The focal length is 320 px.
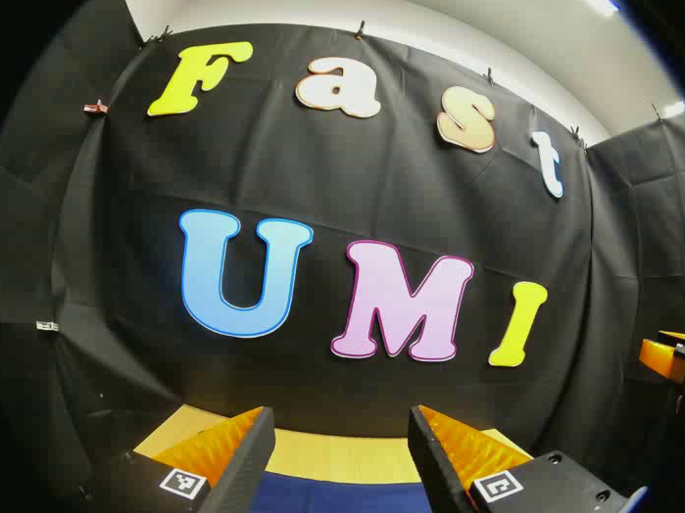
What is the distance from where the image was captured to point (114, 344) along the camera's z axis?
2.355 ft

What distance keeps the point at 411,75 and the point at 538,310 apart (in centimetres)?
90.1

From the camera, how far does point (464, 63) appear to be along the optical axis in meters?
0.89

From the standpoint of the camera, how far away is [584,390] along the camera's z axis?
0.74 metres

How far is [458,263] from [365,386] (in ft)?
1.40

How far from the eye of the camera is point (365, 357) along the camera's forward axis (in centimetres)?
73.8

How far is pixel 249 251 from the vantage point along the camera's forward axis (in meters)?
0.72

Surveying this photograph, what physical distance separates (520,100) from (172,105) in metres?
1.14

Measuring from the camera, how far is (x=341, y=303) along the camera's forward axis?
0.74 metres

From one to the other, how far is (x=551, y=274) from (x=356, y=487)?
0.85m

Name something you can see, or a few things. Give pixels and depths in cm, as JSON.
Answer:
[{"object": "table", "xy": [347, 454], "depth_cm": 67.9}]

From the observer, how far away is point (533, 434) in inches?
30.52

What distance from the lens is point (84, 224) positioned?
2.387ft

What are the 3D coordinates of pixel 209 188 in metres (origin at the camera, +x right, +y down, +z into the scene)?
(-0.336, -0.200, 0.727)

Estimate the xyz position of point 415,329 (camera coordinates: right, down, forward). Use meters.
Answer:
(0.180, 0.204, 0.740)
